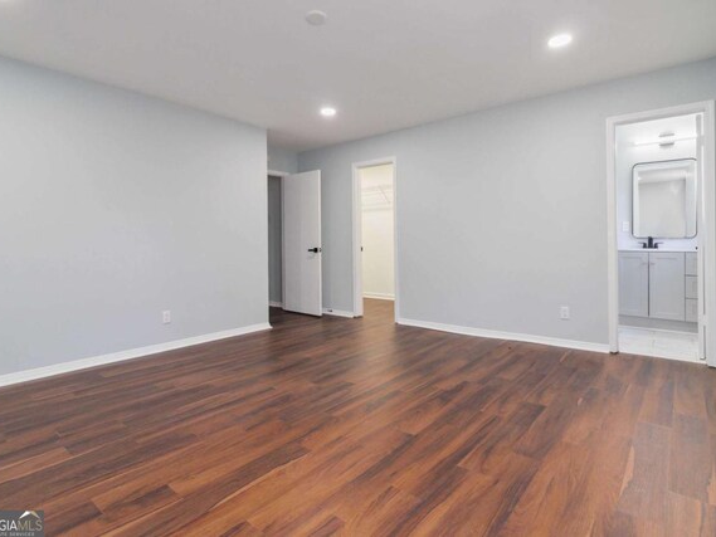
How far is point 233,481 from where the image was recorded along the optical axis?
66.5 inches

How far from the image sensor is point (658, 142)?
465 cm

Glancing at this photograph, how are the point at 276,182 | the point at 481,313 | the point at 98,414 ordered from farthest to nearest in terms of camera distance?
the point at 276,182, the point at 481,313, the point at 98,414

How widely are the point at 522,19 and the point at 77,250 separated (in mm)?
3819

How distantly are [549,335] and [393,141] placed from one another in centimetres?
299

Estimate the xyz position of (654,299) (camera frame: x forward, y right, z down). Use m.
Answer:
(4.43, 3.46, 0.37)

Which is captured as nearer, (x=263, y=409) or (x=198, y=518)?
(x=198, y=518)

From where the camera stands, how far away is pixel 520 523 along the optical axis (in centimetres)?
139

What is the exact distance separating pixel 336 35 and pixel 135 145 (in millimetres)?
2212

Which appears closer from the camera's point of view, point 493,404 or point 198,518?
point 198,518

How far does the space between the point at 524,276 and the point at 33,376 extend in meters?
4.42

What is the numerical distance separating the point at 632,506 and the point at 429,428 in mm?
934

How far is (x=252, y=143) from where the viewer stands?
466cm

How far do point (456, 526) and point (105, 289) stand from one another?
3.39 meters

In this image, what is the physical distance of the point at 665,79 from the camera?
320cm

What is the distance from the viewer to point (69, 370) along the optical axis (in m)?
3.25

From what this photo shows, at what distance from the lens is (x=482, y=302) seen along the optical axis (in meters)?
4.28

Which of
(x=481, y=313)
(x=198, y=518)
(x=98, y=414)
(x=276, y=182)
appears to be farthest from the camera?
(x=276, y=182)

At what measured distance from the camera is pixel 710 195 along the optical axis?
3.01 metres

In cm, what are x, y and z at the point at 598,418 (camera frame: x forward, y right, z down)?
(222, 140, 87)

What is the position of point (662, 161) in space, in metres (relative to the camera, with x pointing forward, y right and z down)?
(4.66, 3.73, -1.31)

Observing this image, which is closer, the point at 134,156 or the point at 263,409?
the point at 263,409

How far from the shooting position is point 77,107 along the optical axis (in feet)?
10.9
